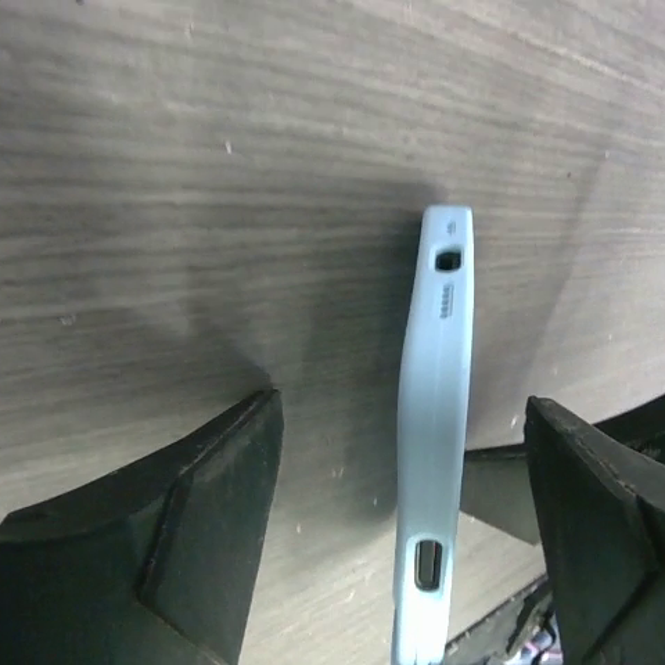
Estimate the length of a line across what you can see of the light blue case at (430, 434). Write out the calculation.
Real size ≈ 1.3 cm
Edges: (397, 433), (464, 437)
Size in the image = √((464 - 397)² + (437 - 433)²) = 67 px
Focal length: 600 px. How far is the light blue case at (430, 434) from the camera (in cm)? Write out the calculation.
Distance from the camera = focal length · real size / size in the image = 600 · 1.3 / 67 = 11.6 cm
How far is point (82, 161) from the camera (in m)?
0.094
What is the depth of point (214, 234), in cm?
11.7
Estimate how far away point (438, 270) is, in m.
0.127
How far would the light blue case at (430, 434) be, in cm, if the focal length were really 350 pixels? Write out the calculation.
Distance from the camera = focal length · real size / size in the image = 350 · 1.3 / 67 = 6.8 cm
